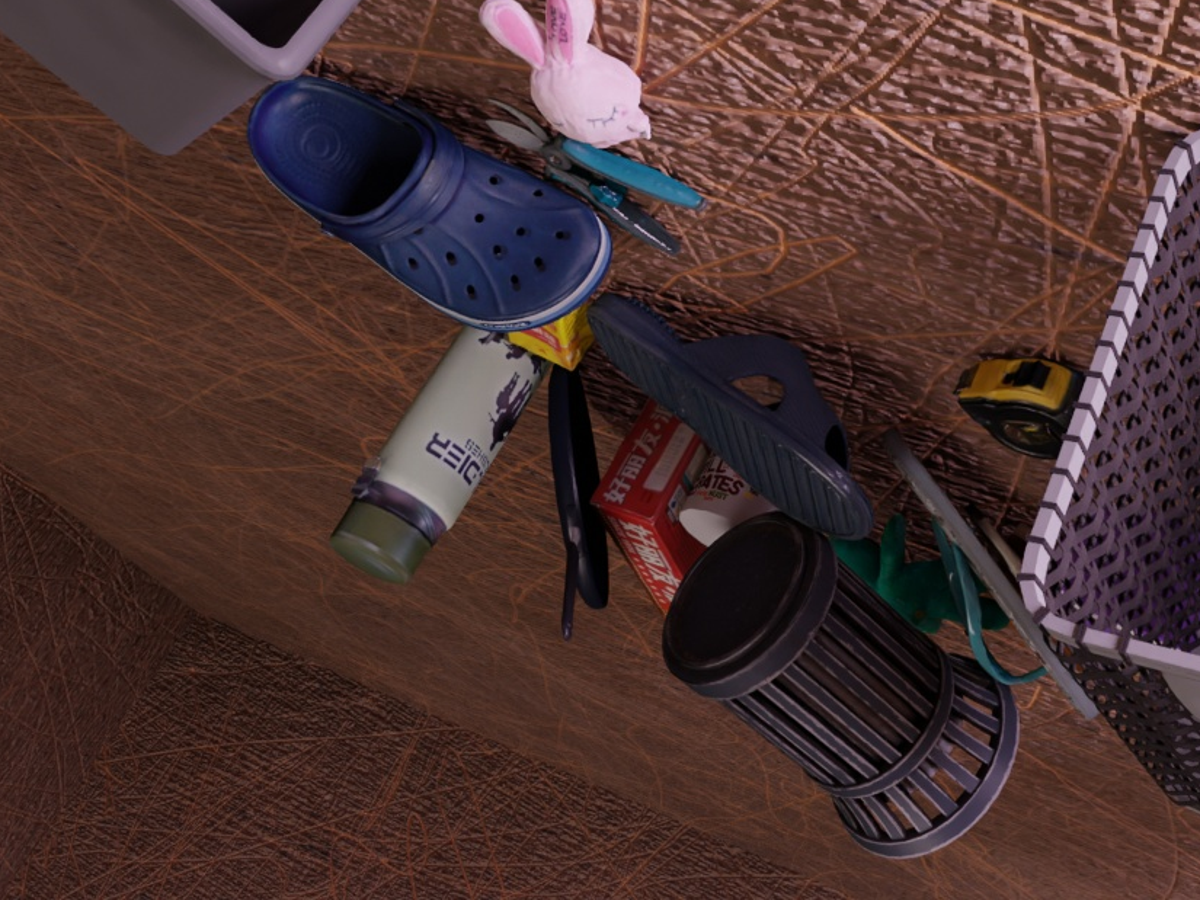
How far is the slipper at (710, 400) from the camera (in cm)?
90.7
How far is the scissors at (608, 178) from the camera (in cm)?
81.4
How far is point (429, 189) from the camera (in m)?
0.791
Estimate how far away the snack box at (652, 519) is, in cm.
110.9
